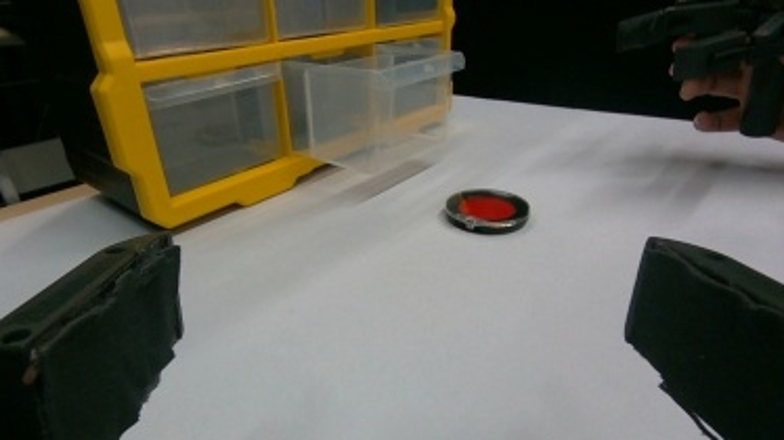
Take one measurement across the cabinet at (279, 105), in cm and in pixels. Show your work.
Physical size ≈ 27.6 cm
Endpoints: (93, 105), (447, 105)
Apparent size = 447 − 93 = 354 px
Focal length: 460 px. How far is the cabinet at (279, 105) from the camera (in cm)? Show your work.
Distance = focal length × physical size / apparent size = 460 × 27.6 / 354 = 35.9 cm
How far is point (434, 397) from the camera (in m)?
0.194
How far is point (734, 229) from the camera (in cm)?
30.8
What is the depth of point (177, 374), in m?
0.212
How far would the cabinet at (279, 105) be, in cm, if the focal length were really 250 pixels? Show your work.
Distance = focal length × physical size / apparent size = 250 × 27.6 / 354 = 19.5 cm
